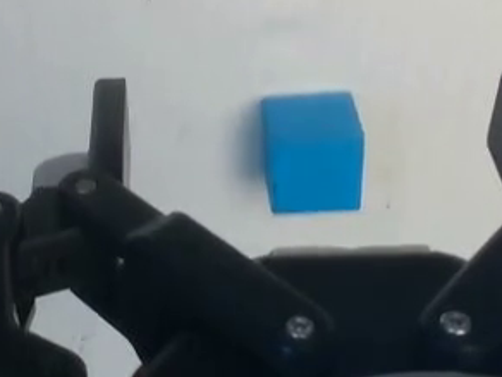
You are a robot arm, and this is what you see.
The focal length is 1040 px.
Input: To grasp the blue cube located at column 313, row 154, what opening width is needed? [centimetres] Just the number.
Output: 5.3
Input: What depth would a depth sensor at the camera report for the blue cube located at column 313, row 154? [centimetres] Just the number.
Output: 55.8
